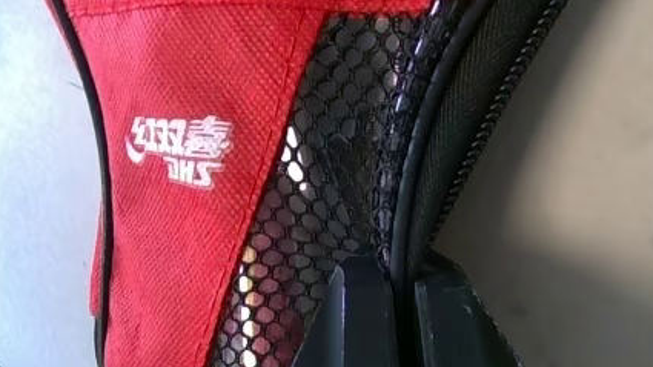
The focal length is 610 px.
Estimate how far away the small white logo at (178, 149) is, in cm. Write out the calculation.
True size: about 1.3 cm
Edge pixels: (178, 120), (178, 183)
Apparent size = 183 - 120 = 63 px
Depth = focal length * true size / apparent size = 610 * 1.3 / 63 = 12.6 cm
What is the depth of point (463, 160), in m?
0.099
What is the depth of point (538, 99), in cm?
10.1
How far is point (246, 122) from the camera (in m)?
0.119
